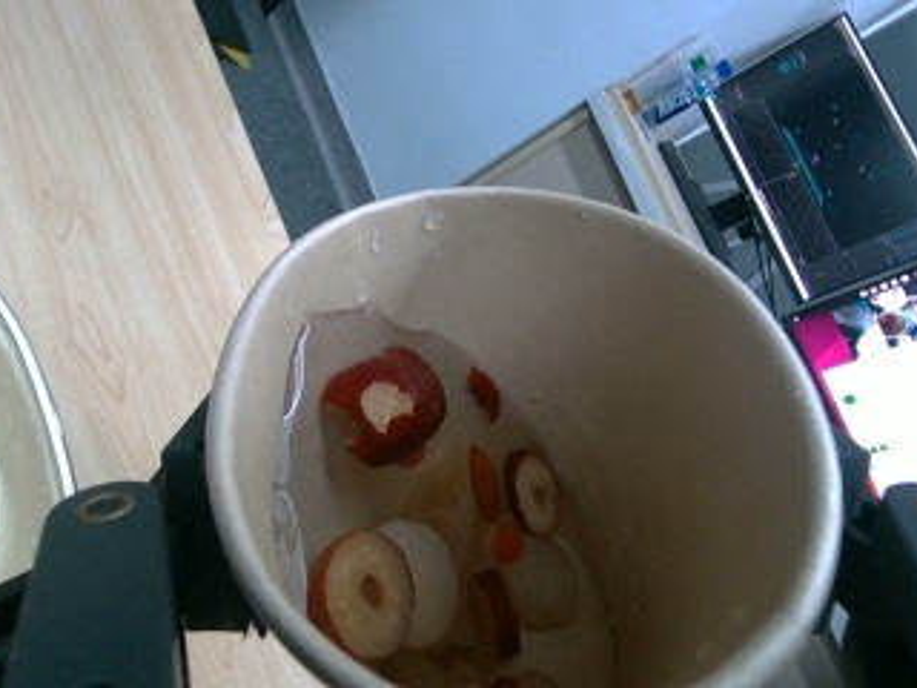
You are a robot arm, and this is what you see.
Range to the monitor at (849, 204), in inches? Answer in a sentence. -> Seen from the camera, the monitor at (849, 204) lies at a depth of 58.3 in.
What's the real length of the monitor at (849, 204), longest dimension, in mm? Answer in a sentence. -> Measured end to end, the monitor at (849, 204) is approximately 580 mm.
